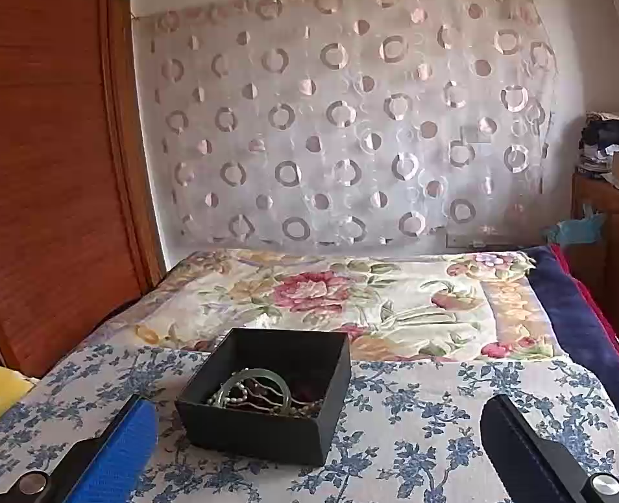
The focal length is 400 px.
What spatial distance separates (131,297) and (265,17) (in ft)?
5.336

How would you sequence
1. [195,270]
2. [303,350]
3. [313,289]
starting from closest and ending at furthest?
1. [303,350]
2. [313,289]
3. [195,270]

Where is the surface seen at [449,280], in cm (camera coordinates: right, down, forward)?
(45.9, 9.1, 125.1)

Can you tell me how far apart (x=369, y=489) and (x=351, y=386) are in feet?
0.434

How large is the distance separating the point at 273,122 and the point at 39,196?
4.618 ft

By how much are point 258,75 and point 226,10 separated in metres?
0.464

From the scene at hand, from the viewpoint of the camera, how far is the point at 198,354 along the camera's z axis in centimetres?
47.3

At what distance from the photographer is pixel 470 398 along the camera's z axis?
343mm

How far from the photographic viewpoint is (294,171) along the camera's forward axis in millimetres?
2193

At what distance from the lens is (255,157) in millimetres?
2213

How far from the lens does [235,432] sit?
0.297m

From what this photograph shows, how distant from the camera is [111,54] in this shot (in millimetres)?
1230

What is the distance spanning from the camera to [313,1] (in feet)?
6.129

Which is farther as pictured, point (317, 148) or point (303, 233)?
point (303, 233)

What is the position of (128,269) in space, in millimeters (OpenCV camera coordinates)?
(-676, 58, 1383)

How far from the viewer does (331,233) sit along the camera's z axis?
226.9 centimetres

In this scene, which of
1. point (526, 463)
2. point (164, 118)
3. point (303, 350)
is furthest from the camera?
point (164, 118)

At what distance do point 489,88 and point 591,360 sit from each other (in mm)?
1574

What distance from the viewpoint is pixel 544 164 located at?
187.5cm

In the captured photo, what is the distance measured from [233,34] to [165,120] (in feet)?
2.157

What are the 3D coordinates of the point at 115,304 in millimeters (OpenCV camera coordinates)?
(-694, 176, 1299)

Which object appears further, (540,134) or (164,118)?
(164,118)

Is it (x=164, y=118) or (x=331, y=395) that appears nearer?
(x=331, y=395)
